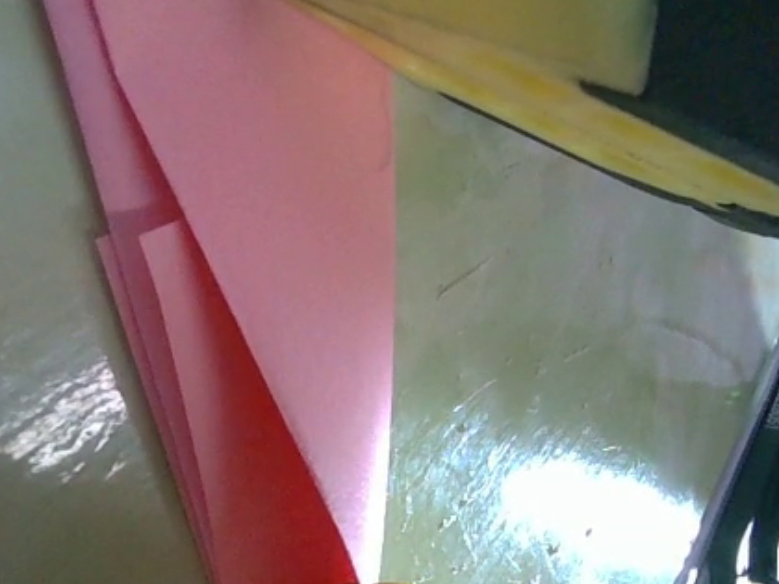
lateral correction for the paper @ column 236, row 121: Left
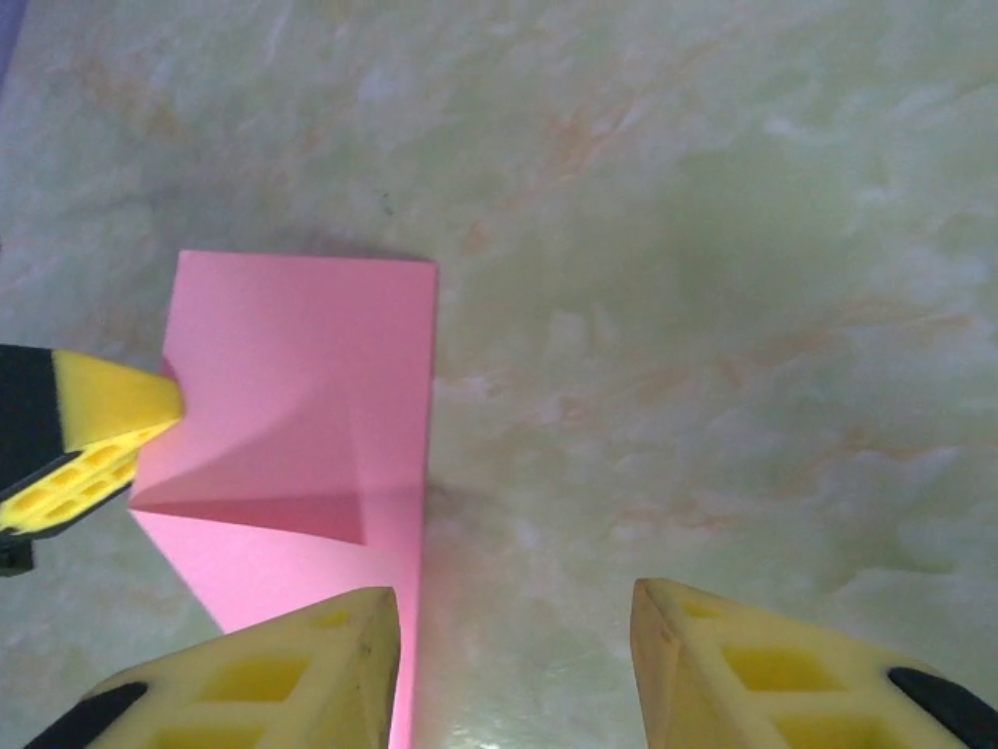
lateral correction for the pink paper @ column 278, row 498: Left
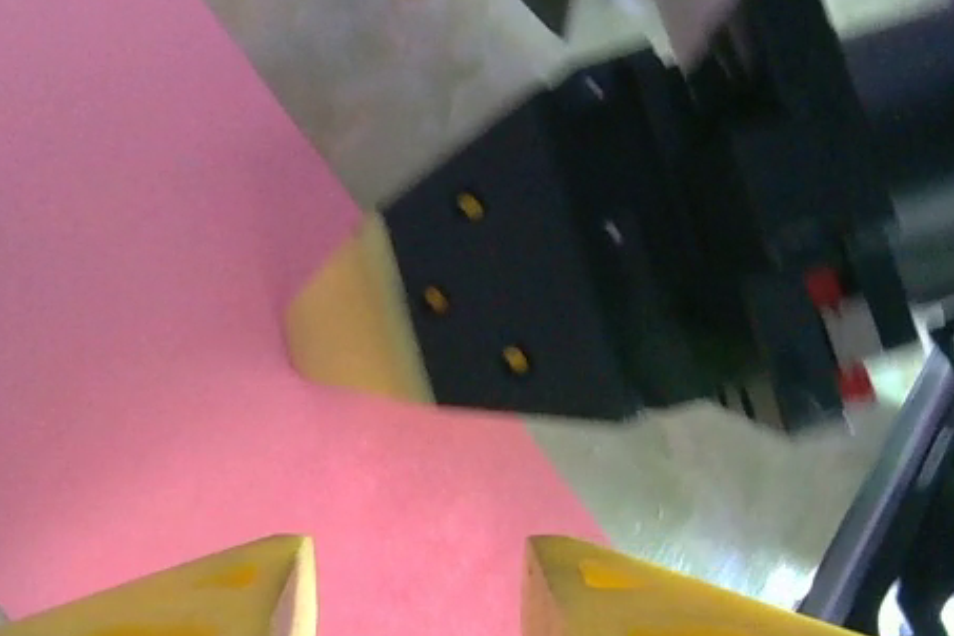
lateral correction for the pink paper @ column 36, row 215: Left
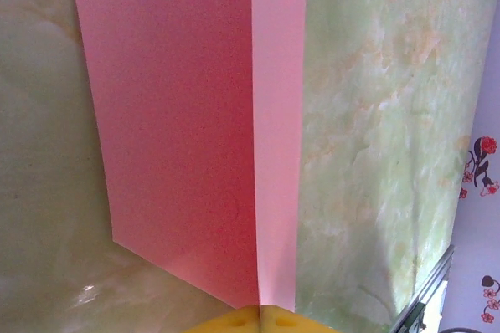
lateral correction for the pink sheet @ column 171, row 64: Left
